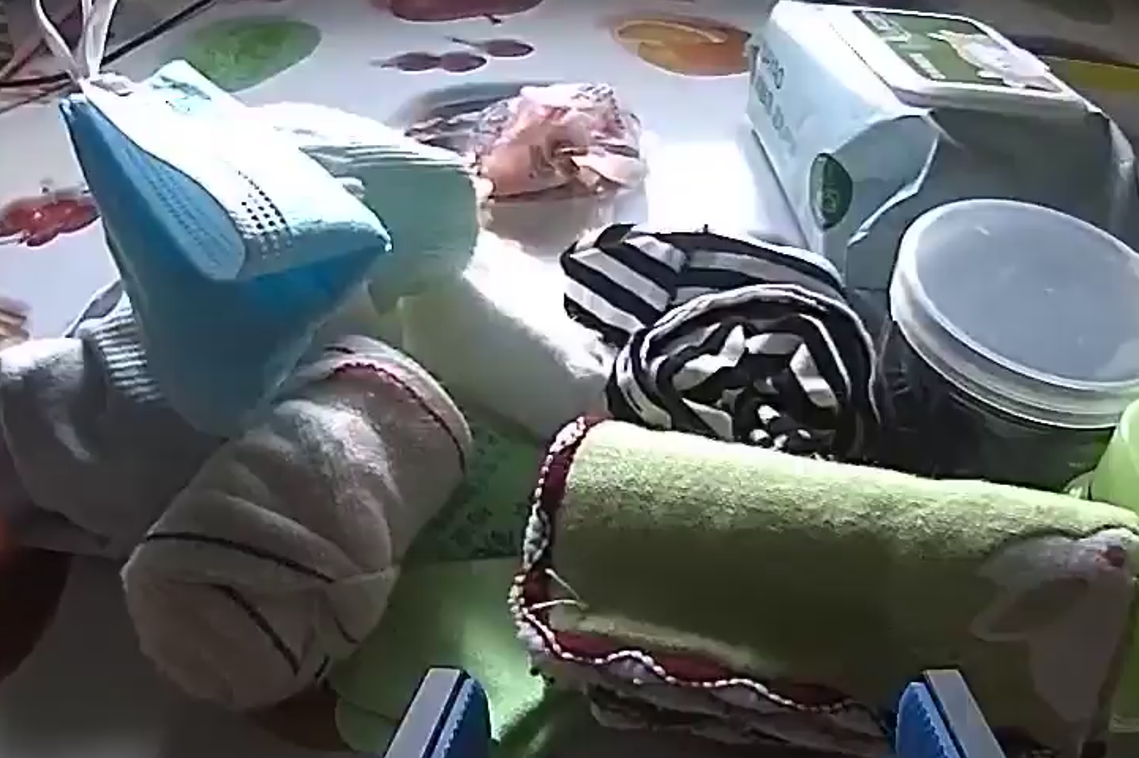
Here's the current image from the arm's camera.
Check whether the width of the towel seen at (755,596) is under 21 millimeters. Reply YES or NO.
NO.
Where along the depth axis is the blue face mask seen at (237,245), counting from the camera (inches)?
About 5.8 inches from the camera.
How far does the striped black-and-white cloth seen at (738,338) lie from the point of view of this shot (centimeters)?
22.2 centimeters from the camera.
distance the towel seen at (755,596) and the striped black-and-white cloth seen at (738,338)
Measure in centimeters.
Roughly 7.3 centimeters.
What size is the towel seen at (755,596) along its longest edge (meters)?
Looks like 0.112 meters.
